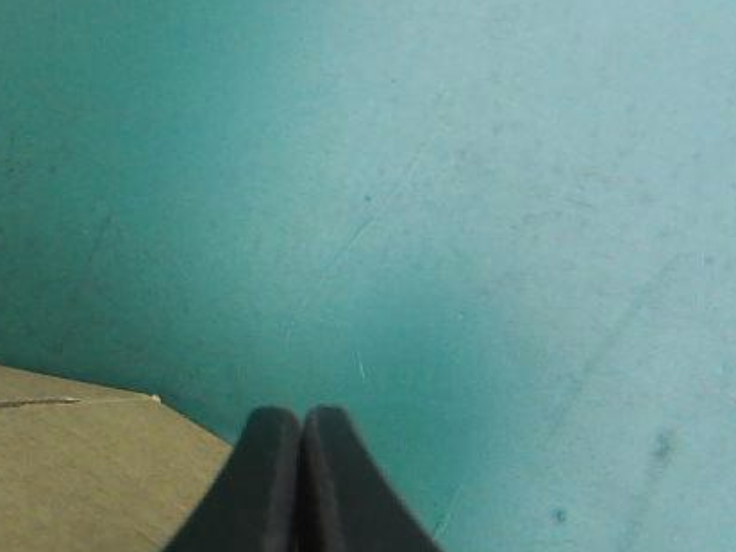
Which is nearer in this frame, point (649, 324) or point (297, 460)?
point (297, 460)

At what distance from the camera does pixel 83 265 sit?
29.5 centimetres

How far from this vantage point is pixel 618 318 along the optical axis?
284 mm

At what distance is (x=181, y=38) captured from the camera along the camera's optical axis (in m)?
0.293

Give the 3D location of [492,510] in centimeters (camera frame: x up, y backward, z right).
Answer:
(-7.3, -28.6, 3.8)

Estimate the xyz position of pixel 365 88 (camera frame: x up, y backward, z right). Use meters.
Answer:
(0.062, -0.289, -0.001)

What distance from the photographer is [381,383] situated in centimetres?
28.9

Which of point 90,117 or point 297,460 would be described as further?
point 90,117

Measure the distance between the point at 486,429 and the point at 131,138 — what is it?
152 millimetres

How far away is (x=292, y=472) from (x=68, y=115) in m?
0.231

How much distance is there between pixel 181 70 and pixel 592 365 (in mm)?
164

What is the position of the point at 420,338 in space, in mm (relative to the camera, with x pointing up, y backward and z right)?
(-20, -288, 17)

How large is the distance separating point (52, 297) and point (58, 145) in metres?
0.052

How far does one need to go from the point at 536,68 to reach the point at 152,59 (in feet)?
0.417

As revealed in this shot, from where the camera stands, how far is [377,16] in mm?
288

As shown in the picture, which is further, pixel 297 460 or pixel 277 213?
pixel 277 213

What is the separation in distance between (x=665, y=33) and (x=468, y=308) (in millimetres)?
105

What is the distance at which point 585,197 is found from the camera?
0.285 m

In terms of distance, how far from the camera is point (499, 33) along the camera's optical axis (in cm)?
28.6

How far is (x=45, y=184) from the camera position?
0.970ft

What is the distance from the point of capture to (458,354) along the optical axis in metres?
0.287
